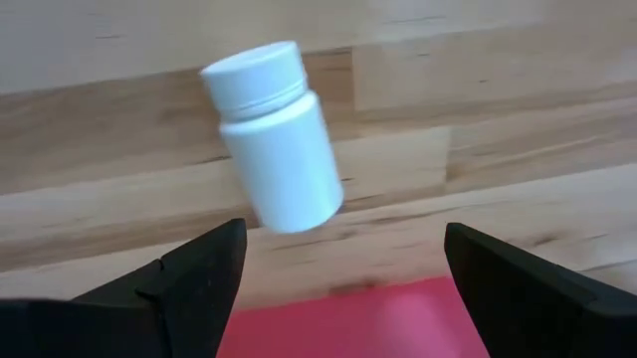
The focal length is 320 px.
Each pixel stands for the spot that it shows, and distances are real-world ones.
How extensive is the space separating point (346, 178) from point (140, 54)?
109mm

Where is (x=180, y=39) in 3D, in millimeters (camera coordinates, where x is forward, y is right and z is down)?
(128, -56, -57)

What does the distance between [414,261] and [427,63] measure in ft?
0.409

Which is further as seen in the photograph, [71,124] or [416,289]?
[416,289]

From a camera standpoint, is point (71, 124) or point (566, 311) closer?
point (566, 311)

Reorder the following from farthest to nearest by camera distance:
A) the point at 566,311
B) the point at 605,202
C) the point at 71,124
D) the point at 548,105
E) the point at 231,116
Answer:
1. the point at 605,202
2. the point at 548,105
3. the point at 71,124
4. the point at 231,116
5. the point at 566,311

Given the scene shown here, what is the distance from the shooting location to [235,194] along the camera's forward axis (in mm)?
167

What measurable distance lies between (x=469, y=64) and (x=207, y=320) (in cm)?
15.1

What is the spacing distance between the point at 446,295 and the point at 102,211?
20.3cm

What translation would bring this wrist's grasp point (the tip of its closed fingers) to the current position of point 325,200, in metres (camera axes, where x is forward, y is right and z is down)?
(0.024, -0.008, -0.012)

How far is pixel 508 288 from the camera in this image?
0.252 ft

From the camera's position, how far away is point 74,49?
124mm

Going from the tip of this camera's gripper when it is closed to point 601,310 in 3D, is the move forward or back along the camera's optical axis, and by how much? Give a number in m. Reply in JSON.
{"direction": "back", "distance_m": 0.054}

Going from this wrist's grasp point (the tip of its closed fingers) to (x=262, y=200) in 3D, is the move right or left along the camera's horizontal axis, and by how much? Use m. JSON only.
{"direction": "left", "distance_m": 0.033}

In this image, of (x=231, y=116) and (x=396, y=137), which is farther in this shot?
(x=396, y=137)

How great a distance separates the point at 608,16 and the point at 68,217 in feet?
0.911

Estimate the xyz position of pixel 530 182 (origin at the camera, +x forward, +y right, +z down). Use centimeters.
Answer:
(19.3, 12.7, 0.0)

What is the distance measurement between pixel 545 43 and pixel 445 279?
149 millimetres

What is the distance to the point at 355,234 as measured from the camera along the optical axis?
19.2 cm

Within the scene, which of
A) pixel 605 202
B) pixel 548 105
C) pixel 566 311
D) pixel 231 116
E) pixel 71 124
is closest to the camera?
pixel 566 311

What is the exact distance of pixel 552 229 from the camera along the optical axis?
21.7 cm

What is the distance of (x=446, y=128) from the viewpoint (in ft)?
0.545

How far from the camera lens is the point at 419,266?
0.214 meters

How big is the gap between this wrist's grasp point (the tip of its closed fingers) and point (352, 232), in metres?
0.083

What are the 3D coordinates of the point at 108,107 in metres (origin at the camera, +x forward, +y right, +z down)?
(0.137, -0.091, -0.032)

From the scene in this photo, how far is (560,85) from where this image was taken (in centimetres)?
16.4

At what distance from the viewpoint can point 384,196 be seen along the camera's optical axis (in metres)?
0.182
